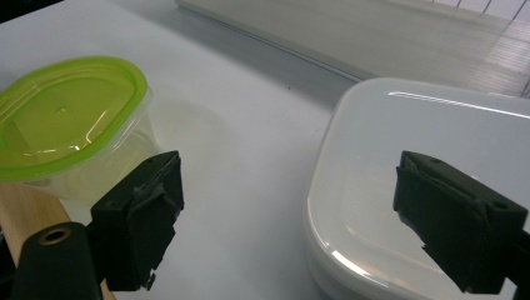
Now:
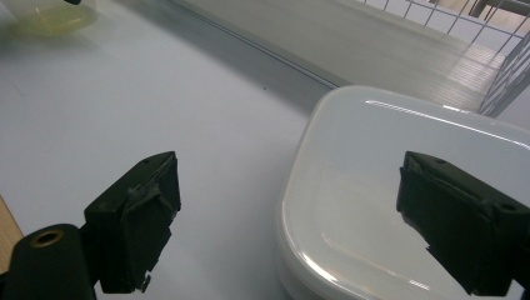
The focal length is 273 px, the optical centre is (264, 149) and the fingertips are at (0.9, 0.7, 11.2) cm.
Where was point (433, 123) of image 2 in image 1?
[467, 110]
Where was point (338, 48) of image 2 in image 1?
[362, 40]
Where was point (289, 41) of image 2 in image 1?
[311, 39]
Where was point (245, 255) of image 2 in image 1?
[275, 249]
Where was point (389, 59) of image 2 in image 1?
[417, 47]
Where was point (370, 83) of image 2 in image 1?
[397, 73]
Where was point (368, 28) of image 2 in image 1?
[393, 16]
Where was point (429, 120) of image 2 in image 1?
[462, 108]
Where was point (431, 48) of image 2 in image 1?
[465, 30]
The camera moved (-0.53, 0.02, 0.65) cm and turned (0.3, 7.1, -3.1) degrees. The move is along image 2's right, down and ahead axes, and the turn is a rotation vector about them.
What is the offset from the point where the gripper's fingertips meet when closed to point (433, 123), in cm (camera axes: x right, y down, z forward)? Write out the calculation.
Match in image 1: (467, 110)
Lens distortion: small, but there's too little parallax to triangulate reliably
Depth ≈ 20.7 cm
Right of the camera = (x - centre x) * depth / focal length = (433 - 264) * 20.7 / 273 = 12.8 cm
Down from the camera = (y - centre y) * depth / focal length = (123 - 149) * 20.7 / 273 = -2.0 cm
Offset = (right, down, depth) - fingertips = (12.8, -2.0, 20.7) - (0.9, 0.7, 11.2) = (11.9, -2.7, 9.5) cm
If I closed now, would that point be between the fingertips? no
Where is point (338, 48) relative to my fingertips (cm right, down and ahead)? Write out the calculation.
Match in image 1: (362, 40)
Lens distortion: small
Without the rotation = (362, 40) rotated by (-0.3, -7.1, 3.1) degrees = (331, 50)
Parallax in x = 331 - 338 = -7 px, too small to triangulate
Depth ≈ 26.8 cm
Right of the camera = (x - centre x) * depth / focal length = (338 - 264) * 26.8 / 273 = 7.3 cm
Down from the camera = (y - centre y) * depth / focal length = (48 - 149) * 26.8 / 273 = -9.9 cm
Offset = (right, down, depth) - fingertips = (7.3, -9.9, 26.8) - (0.9, 0.7, 11.2) = (6.4, -10.6, 15.6) cm
If I closed now, would that point be between the fingertips? no
